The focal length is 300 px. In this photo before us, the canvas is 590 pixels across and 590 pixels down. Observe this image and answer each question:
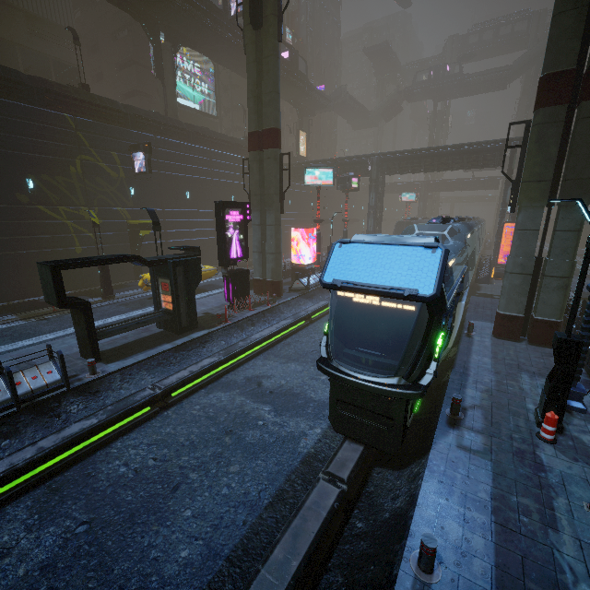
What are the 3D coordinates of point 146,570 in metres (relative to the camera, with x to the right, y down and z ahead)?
(-2.77, 5.12, 5.49)

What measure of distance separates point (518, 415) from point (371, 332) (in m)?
4.57

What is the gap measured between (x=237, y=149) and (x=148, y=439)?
32.7 metres

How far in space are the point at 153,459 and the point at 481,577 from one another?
7.53 metres

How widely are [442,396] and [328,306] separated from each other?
38.6ft

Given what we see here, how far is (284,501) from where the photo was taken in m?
6.83

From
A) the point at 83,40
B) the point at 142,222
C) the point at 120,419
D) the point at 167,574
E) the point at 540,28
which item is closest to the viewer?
the point at 167,574

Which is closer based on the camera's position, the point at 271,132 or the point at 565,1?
the point at 565,1

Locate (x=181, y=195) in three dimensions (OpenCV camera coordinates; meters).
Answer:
(-10.89, -9.48, 28.22)

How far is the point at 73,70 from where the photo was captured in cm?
3203

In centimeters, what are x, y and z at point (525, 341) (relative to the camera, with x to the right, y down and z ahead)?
(1006, 204, 1291)

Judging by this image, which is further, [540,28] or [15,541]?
[540,28]

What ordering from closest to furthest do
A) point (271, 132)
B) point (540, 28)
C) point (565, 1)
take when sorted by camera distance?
point (565, 1)
point (271, 132)
point (540, 28)

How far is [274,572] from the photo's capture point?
482cm

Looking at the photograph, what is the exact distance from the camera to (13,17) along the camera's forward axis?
90.5 feet

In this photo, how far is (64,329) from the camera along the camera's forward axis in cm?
1422

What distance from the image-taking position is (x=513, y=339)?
13094 millimetres

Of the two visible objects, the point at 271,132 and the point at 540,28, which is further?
the point at 540,28

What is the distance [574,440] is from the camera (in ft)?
23.6

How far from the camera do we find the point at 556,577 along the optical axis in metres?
4.46

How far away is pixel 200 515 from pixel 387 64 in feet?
305

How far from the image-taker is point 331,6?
6725cm

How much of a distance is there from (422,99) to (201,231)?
59434 millimetres
